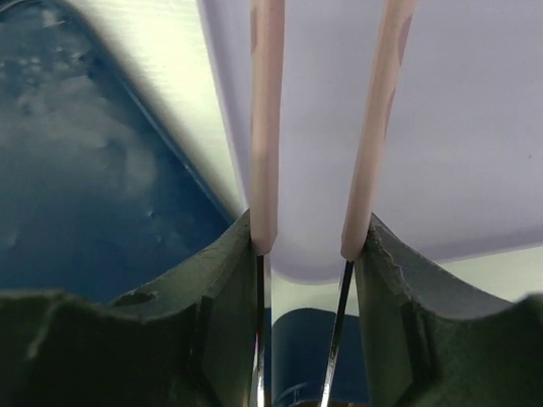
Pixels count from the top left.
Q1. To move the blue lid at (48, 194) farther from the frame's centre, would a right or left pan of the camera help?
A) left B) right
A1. B

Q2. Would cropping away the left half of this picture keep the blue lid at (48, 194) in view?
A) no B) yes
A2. A

